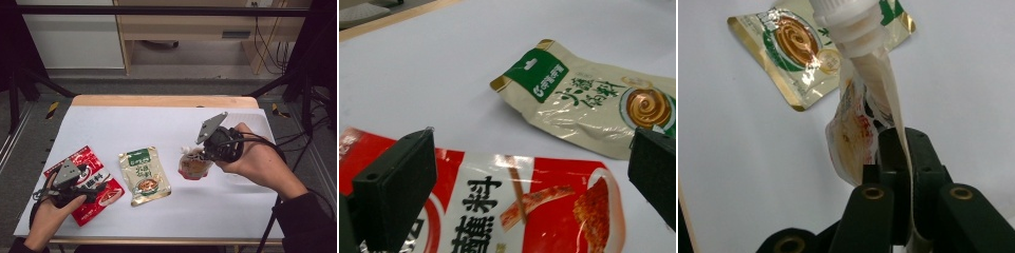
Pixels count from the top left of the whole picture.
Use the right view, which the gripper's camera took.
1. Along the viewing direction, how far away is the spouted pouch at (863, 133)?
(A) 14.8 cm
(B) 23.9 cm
A
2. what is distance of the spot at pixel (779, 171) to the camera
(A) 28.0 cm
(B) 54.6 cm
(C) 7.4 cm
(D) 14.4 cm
A
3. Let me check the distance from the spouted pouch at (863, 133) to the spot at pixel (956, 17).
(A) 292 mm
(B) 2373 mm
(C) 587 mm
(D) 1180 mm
A
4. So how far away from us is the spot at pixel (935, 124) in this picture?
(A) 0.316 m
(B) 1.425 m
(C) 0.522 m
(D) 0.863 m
A
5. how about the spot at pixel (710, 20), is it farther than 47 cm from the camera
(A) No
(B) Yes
A
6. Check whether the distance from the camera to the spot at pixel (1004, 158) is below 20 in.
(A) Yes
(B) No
A
